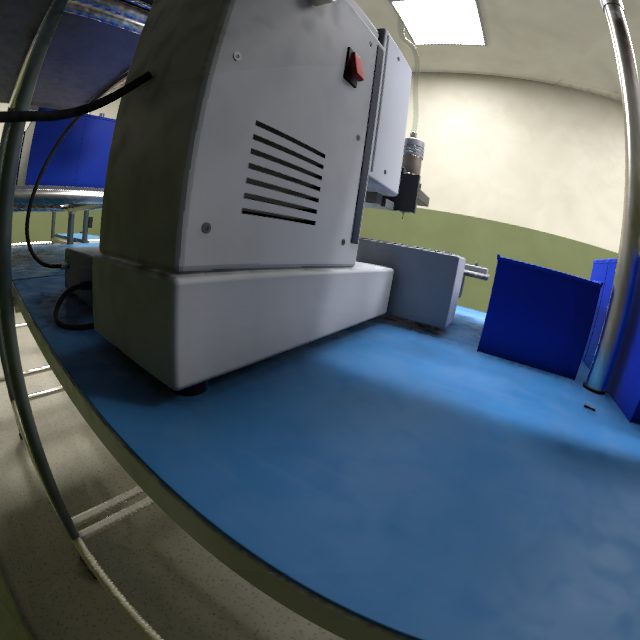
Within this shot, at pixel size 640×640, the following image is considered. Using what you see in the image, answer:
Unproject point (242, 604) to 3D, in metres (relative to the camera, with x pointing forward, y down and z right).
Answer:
(0.605, 0.753, -0.205)

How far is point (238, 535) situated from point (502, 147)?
2.99m

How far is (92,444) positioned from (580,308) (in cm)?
156.8

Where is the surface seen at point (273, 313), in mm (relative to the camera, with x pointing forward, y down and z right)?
(220, -4, -32)

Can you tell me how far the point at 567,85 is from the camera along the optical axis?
1658 millimetres

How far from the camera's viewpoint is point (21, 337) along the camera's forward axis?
1765mm

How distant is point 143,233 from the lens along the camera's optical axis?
161mm

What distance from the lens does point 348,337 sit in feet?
1.15

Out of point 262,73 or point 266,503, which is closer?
point 266,503

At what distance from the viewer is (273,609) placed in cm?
60.6

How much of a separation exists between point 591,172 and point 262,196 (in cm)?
296.7

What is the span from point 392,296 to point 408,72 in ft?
1.04

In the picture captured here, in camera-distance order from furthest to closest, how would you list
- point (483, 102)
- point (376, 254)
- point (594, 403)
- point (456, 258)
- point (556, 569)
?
point (483, 102)
point (376, 254)
point (456, 258)
point (594, 403)
point (556, 569)

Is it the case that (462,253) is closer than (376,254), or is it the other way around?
(376,254)

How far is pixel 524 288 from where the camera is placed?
0.32 m

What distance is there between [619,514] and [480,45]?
113.27 inches

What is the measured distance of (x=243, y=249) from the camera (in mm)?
185

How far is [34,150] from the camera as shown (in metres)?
0.39

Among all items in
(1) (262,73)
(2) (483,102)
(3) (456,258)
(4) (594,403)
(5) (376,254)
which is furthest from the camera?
(2) (483,102)

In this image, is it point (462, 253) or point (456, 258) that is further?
point (462, 253)

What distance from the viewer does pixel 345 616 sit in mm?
71

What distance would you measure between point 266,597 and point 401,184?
3.296ft

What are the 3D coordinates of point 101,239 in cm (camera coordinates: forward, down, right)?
(19.7, -6.0, -16.2)
